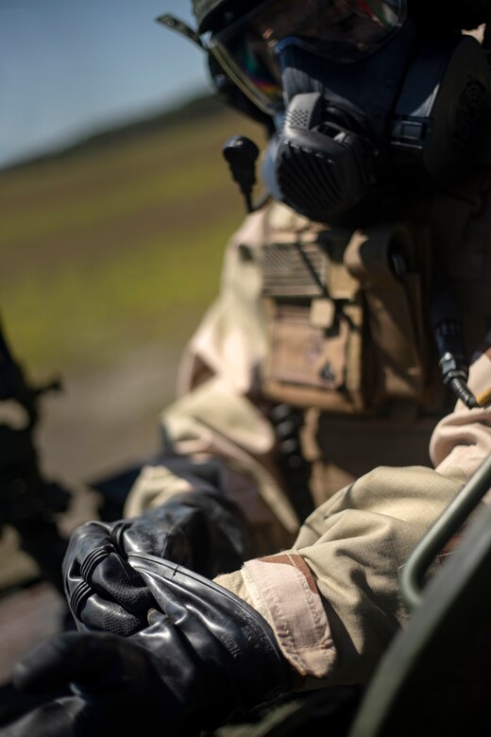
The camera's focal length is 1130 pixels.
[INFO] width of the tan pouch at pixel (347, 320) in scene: 0.16 m
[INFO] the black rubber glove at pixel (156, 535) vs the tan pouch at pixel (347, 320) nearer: the black rubber glove
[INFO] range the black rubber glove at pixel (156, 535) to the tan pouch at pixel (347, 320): 0.30 m
